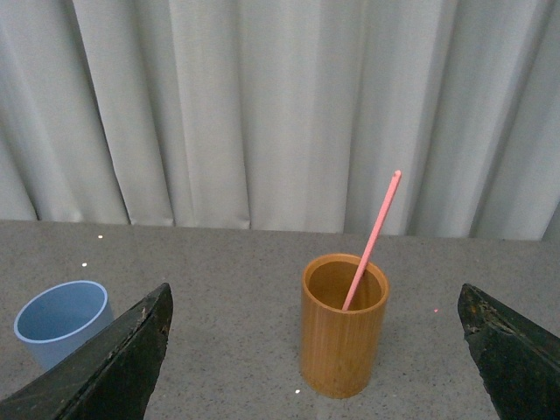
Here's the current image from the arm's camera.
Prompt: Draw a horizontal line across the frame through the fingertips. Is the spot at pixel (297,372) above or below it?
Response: below

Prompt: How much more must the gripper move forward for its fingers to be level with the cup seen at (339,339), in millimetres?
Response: 139 millimeters

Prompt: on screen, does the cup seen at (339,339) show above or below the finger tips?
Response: below

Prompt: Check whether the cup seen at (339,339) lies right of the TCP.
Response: yes

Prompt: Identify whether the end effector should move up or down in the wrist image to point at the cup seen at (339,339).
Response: down

